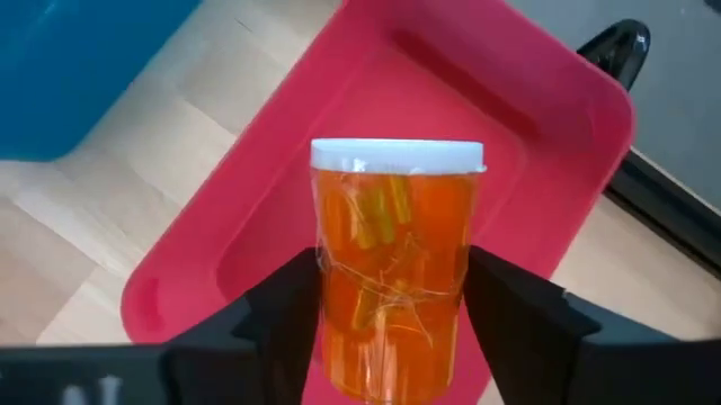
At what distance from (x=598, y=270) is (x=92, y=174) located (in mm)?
289

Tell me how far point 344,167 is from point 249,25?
0.170 m

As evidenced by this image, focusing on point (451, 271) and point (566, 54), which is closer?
point (451, 271)

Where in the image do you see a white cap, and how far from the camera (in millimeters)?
(397, 156), 78 millimeters

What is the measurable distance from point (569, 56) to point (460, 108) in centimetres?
6.8

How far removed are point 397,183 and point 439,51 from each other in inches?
5.75

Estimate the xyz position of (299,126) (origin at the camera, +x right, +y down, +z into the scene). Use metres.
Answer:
(-0.031, -0.038, 0.181)

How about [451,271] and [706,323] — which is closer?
[451,271]

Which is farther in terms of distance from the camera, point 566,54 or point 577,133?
point 577,133

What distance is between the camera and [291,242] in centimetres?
19.4

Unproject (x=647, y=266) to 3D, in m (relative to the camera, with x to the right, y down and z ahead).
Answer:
(0.172, 0.039, 0.214)

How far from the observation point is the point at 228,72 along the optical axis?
0.668ft

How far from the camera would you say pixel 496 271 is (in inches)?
3.33

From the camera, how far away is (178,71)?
201mm

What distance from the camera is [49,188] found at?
187mm

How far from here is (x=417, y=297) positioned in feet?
0.277

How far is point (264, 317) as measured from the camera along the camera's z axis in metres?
0.063

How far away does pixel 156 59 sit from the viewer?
20.0 cm
